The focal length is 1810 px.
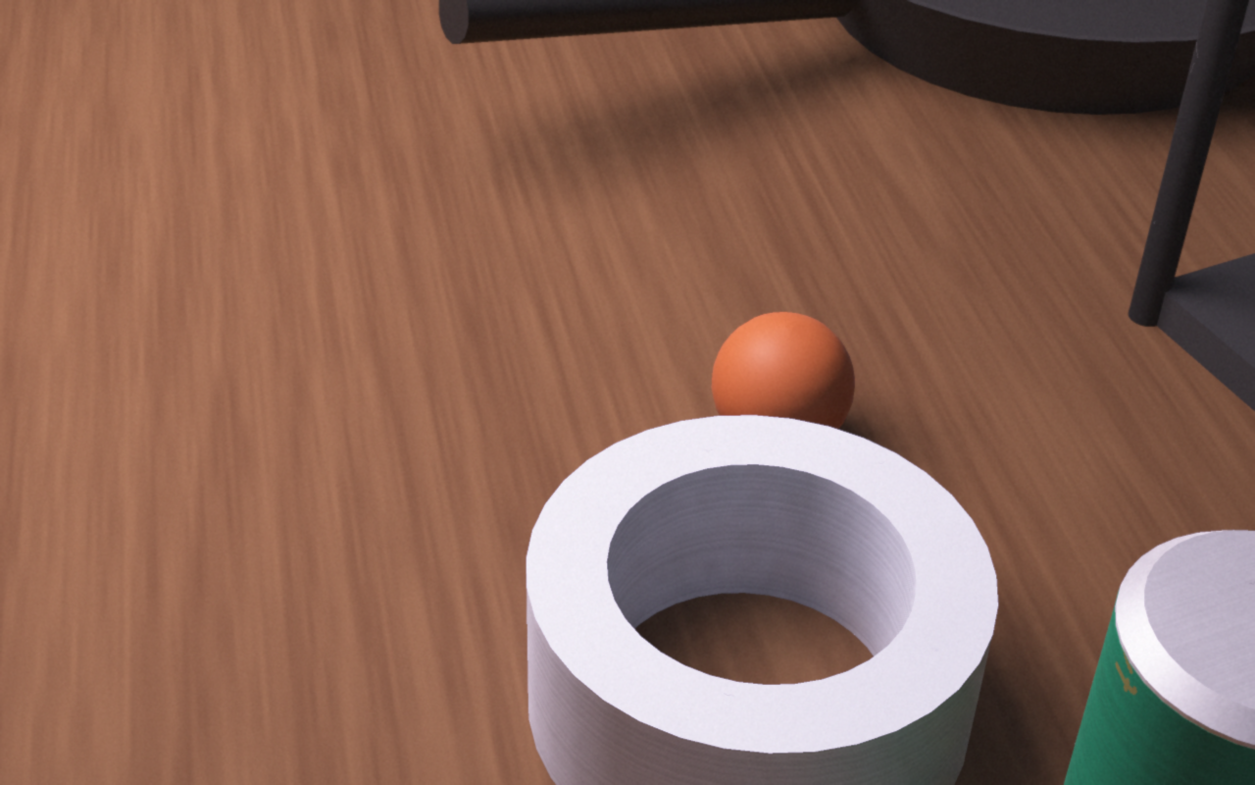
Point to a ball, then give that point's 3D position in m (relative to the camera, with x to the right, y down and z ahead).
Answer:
[784,371], at (0.045, -0.006, 0.521)

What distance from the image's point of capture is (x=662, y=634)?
49.1 cm

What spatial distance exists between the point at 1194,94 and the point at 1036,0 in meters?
0.238

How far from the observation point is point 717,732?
1.324 feet

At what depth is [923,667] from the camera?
1.378ft

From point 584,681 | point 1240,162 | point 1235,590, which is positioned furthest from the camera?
point 1240,162

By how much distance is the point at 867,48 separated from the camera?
745 mm

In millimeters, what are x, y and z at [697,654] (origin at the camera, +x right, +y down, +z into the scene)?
(19, 70, 486)

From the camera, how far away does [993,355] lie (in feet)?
1.935

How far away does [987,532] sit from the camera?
0.525 metres

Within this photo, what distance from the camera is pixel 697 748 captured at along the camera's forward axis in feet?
1.322

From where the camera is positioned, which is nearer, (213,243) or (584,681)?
(584,681)

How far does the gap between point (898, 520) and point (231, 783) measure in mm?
179

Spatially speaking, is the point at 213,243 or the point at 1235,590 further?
the point at 213,243

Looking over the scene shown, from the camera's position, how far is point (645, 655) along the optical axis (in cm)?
42.1

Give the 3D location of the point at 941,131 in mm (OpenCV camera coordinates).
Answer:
(121, -100, 697)

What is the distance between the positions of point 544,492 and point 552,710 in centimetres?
10.9
